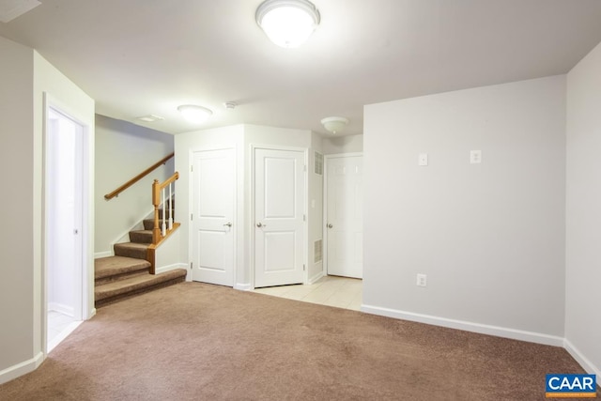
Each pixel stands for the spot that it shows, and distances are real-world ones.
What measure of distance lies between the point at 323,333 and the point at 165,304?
1922mm

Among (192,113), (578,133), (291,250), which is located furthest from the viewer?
(291,250)

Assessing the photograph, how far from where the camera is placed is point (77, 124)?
2711mm

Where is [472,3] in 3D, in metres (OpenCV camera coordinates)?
(0.92, -1.05, 1.47)

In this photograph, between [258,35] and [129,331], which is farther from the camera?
[129,331]

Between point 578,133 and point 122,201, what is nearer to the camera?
point 578,133

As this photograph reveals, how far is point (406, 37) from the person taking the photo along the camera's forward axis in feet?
5.85

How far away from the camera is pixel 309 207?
4.18 meters

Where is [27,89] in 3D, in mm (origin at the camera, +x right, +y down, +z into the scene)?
(-1908, -775, 1937)

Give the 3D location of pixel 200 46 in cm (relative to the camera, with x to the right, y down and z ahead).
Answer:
(-69, -106, 190)

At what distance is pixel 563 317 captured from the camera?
2.31 meters

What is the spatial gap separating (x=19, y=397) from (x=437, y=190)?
3.49 m

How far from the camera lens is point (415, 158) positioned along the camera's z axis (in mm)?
2826

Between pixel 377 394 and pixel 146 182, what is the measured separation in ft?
15.6

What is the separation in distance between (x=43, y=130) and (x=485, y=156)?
12.0 ft

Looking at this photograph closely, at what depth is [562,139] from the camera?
2.30m

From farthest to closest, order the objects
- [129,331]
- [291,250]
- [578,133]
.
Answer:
[291,250] → [129,331] → [578,133]

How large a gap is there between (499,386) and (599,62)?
2.26 m

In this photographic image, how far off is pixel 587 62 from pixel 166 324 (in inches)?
162

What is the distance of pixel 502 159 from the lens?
2.49 meters

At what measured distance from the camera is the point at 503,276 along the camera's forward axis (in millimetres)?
2482

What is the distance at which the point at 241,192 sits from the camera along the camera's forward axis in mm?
3873

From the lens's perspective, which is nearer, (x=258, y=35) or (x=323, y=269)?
(x=258, y=35)
